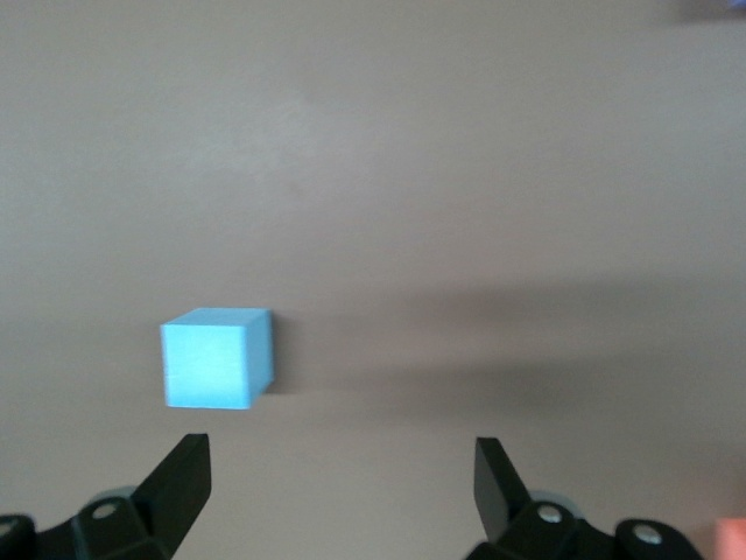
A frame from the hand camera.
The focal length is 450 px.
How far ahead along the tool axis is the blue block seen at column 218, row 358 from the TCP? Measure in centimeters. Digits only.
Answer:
14.8
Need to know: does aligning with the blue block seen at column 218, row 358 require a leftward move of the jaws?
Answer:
Yep.
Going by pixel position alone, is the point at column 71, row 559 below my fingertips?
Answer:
Yep.
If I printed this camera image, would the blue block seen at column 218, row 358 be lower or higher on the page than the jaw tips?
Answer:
Higher.
